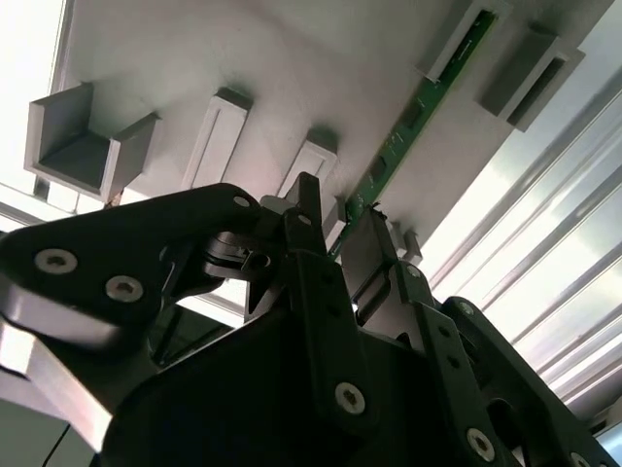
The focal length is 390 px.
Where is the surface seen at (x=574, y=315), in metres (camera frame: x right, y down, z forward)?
(0.179, 0.057, 0.256)

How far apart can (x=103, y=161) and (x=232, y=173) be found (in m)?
0.063

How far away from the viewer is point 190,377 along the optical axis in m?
0.063

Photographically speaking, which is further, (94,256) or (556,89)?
(556,89)

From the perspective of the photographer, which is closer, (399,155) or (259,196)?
(399,155)

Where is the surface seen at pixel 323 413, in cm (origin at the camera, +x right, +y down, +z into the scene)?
(0.2, 2.7, 5.8)

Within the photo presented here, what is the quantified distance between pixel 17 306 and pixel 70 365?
0.012 metres

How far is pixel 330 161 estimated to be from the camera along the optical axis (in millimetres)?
189

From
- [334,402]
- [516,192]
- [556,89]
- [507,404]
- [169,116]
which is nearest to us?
[334,402]

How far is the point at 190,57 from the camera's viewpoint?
0.177 m

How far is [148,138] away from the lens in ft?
0.637

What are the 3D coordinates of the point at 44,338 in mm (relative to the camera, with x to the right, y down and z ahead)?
(-44, 18, 62)

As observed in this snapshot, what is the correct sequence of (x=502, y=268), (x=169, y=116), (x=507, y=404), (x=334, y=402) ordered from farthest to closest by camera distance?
(x=502, y=268) > (x=169, y=116) > (x=507, y=404) > (x=334, y=402)

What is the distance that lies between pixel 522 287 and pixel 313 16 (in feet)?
0.671

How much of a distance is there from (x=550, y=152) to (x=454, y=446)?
0.615ft

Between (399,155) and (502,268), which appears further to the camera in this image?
(502,268)

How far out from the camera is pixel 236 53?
17.5cm

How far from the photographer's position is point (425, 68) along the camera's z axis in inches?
6.48

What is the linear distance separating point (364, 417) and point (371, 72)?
0.157 metres

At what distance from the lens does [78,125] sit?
0.188 m

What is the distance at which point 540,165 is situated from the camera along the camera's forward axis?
20.4 centimetres

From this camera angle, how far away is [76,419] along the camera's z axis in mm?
63

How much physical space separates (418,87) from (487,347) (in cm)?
12.3
